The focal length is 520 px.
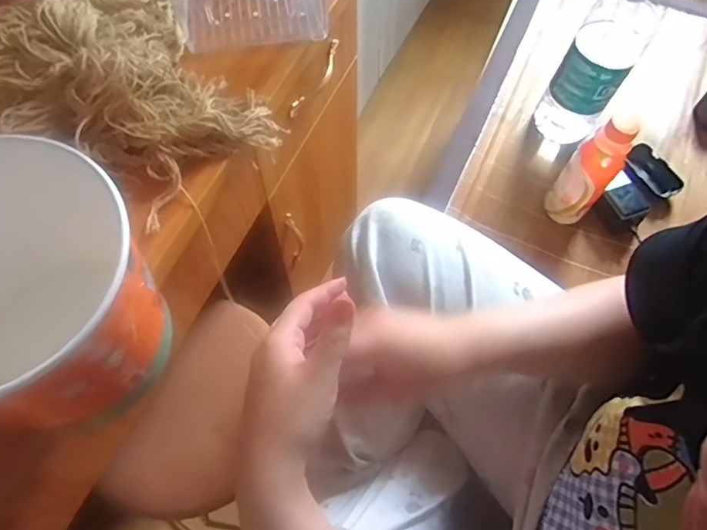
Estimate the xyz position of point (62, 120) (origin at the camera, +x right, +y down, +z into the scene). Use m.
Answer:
(-0.243, -0.121, 0.438)

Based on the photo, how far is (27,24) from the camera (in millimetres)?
447

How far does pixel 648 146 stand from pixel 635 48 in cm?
17.9

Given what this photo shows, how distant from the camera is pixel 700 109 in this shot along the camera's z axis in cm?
90.3

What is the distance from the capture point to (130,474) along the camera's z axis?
603 mm

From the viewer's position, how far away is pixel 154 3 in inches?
20.79

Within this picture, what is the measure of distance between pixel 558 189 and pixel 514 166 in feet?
0.357

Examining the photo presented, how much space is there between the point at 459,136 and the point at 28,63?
65.6 cm

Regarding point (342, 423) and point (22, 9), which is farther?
point (342, 423)

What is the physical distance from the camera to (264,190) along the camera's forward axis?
64.3cm

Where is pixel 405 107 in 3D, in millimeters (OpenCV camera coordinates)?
(149, -451, 1501)

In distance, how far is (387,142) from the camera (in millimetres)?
1482

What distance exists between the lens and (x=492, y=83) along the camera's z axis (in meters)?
0.937

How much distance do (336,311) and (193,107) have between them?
0.861ft

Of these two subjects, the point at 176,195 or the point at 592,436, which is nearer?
the point at 592,436

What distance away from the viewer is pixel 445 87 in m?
1.554

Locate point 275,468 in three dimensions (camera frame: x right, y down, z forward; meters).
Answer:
(-0.049, 0.127, 0.324)

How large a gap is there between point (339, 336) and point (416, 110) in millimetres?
1281

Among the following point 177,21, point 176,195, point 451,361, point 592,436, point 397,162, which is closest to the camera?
point 592,436

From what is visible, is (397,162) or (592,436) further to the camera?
(397,162)

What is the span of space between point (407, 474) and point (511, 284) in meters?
0.237

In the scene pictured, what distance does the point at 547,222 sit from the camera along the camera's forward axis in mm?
842

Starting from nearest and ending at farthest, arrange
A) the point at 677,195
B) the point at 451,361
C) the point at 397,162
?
the point at 451,361, the point at 677,195, the point at 397,162
